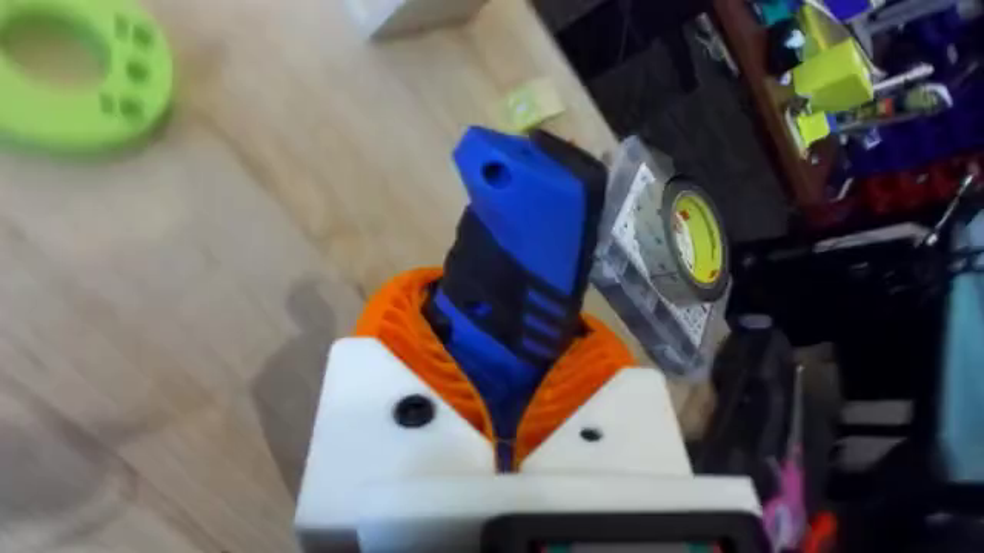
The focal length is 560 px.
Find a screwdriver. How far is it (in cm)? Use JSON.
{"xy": [517, 277], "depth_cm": 15.3}
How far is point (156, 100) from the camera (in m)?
0.249
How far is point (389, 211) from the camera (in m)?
0.342
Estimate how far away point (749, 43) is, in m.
1.176
